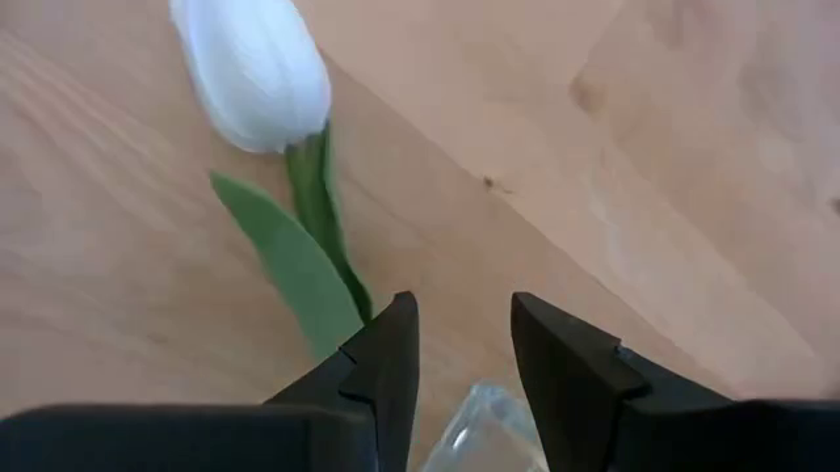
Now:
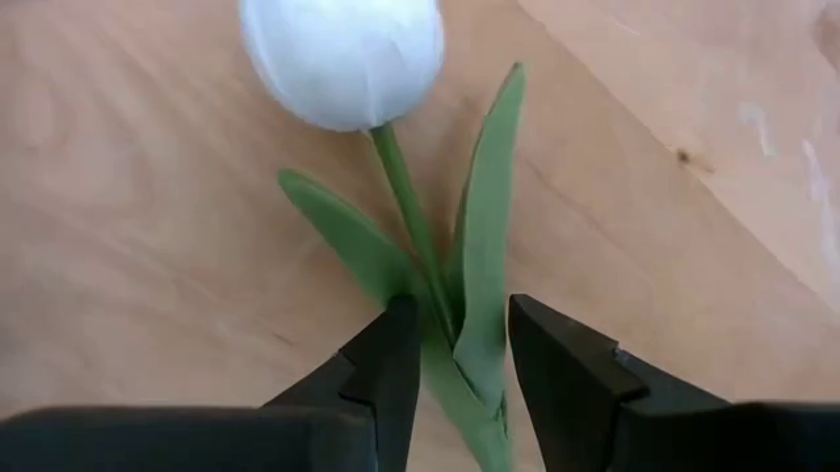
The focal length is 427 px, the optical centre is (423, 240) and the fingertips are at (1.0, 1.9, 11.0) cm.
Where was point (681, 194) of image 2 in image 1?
[491, 211]
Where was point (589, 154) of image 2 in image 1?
[416, 181]
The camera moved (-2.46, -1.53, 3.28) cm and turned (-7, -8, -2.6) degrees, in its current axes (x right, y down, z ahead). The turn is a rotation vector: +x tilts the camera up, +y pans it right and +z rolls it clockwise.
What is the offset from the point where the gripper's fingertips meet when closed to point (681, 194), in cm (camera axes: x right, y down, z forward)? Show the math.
Match in image 1: (491, 211)
Lens distortion: small
Corrected for the turn = (491, 211) rotated by (7, 8, 2.6) degrees = (558, 161)
Shift in x = 558 - 681 = -123 px
Pixels from centre = 558 - 423 = 135 px
Depth = (focal length * move right - pixels from centre * move ahead) / shift = (427 * (-2.46) - 135 * 3.28) / (-123) = (-1050.42 - 442.8) / (-123) = -1493.22 / (-123) = 12.1 cm
Right of the camera = (x - centre x) * depth / focal length = (681 - 423) * 12.1 / 427 = 7.3 cm
Down from the camera = (y - centre y) * depth / focal length = (194 - 240) * 12.1 / 427 = -1.3 cm
Offset = (right, down, depth) - fingertips = (7.3, -1.3, 12.1) - (1.0, 1.9, 11.0) = (6.3, -3.2, 1.1) cm
Is that point where the fingertips would close? no
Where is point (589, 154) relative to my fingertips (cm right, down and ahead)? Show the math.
Match in image 1: (416, 181)
Lens distortion: small
Corrected for the turn = (416, 181) rotated by (7, 8, 2.6) degrees = (481, 127)
Shift in x = 481 - 589 = -108 px
Pixels from centre = 481 - 423 = 58 px
Depth = (focal length * move right - pixels from centre * move ahead) / shift = (427 * (-2.46) - 58 * 3.28) / (-108) = (-1050.42 - 190.24) / (-108) = -1240.66 / (-108) = 11.5 cm
Right of the camera = (x - centre x) * depth / focal length = (589 - 423) * 11.5 / 427 = 4.5 cm
Down from the camera = (y - centre y) * depth / focal length = (154 - 240) * 11.5 / 427 = -2.3 cm
Offset = (right, down, depth) - fingertips = (4.5, -2.3, 11.5) - (1.0, 1.9, 11.0) = (3.5, -4.2, 0.5) cm
Is that point where the fingertips would close? no
